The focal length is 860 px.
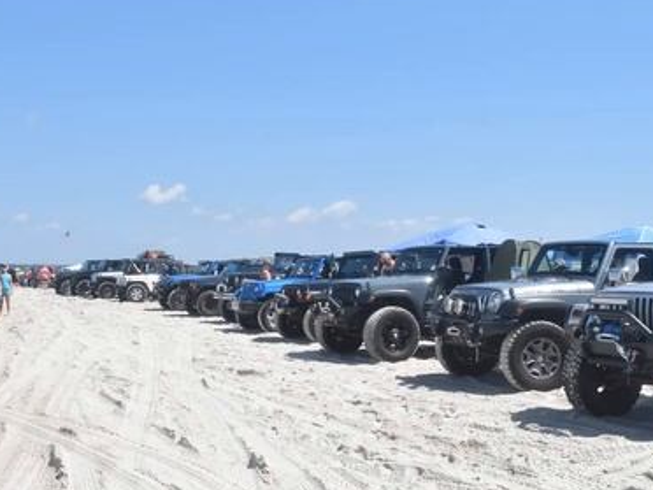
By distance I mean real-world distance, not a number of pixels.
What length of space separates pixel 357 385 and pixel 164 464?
14.1 feet

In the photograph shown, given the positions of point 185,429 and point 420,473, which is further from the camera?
point 185,429

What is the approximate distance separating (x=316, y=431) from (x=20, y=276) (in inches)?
2045

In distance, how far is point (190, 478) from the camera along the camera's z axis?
5519mm

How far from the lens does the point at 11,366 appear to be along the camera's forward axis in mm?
11486

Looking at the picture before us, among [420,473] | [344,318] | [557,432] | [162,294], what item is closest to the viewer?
[420,473]

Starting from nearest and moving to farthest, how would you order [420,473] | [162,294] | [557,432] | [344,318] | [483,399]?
[420,473] → [557,432] → [483,399] → [344,318] → [162,294]

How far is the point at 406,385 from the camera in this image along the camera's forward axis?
9.94 m

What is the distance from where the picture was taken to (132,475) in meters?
5.59

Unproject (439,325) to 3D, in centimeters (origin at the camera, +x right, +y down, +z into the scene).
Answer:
(134, 96, 1025)

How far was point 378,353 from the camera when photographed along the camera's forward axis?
11916 millimetres

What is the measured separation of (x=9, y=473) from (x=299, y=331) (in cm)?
1039

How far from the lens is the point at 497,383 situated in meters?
10.0

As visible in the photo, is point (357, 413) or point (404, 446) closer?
point (404, 446)

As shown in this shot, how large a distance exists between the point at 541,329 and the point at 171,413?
12.7 feet

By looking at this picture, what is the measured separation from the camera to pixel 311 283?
15.4 meters

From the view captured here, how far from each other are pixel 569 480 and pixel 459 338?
429 centimetres

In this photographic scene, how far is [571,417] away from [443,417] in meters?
1.12

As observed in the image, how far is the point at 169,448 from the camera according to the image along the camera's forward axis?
640 cm

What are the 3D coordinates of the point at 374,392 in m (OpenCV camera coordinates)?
(0.53, 1.61, 9.39)

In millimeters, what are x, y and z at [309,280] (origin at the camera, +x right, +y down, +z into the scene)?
(-345, 723, 17633)

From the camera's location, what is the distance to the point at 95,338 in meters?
15.9
